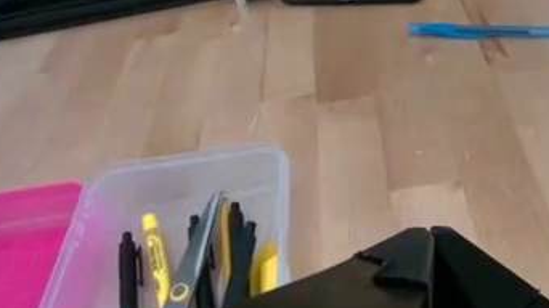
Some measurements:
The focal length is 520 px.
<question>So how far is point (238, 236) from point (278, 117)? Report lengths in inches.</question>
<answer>Close to 4.7 in.</answer>
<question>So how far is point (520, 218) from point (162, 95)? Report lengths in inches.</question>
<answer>Close to 12.5 in.</answer>
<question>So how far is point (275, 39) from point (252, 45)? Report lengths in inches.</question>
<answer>Close to 0.9 in.</answer>
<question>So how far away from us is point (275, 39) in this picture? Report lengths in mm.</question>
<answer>That's 495 mm.</answer>
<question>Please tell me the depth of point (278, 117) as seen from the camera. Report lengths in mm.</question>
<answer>415 mm, roughly.</answer>
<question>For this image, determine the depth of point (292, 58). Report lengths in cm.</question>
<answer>Close to 46.6 cm.</answer>
